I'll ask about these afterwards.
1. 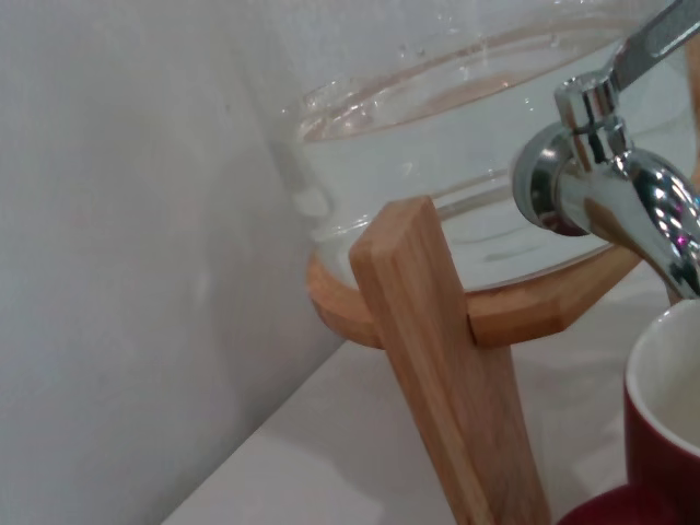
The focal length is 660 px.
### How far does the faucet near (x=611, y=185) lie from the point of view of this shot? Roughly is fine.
162 millimetres

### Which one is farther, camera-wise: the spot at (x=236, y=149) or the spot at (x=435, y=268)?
the spot at (x=236, y=149)

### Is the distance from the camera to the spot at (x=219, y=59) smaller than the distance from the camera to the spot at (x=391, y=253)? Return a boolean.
false

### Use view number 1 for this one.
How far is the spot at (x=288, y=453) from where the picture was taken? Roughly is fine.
340 millimetres

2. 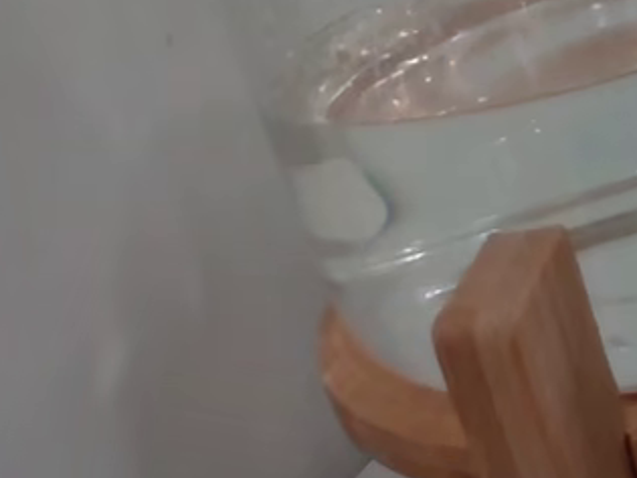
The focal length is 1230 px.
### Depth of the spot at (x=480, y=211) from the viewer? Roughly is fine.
216 millimetres

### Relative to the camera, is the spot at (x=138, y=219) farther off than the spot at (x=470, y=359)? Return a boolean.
true

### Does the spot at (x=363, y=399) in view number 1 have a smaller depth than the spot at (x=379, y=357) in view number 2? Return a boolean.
false

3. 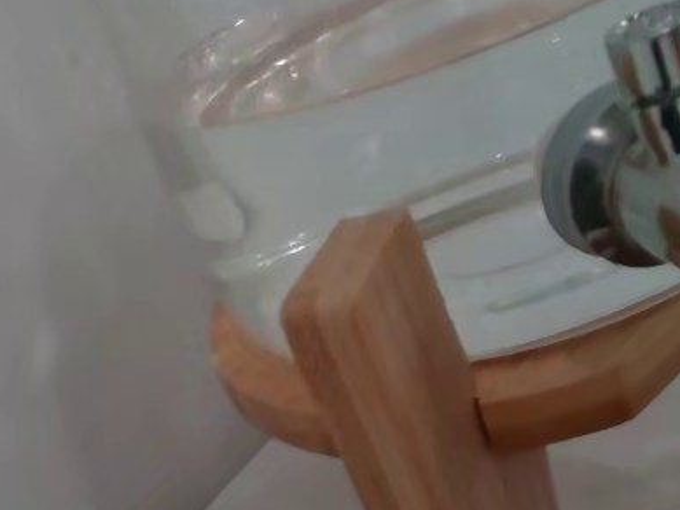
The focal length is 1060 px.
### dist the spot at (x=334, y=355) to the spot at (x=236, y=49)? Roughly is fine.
121 millimetres

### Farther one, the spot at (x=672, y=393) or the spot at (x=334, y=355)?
the spot at (x=672, y=393)

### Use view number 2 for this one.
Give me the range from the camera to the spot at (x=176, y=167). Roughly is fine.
376 millimetres

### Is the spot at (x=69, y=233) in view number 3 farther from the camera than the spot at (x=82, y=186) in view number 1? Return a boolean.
true

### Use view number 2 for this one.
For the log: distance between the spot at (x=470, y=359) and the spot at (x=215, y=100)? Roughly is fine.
223 millimetres

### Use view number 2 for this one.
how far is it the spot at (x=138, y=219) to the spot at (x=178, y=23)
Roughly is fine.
61 millimetres

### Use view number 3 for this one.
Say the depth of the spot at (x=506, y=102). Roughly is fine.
187 millimetres

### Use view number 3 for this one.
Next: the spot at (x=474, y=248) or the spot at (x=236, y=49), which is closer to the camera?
the spot at (x=474, y=248)

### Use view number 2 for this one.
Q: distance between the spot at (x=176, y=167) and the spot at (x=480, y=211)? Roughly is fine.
175 millimetres

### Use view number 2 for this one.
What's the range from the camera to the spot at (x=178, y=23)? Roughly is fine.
375 millimetres

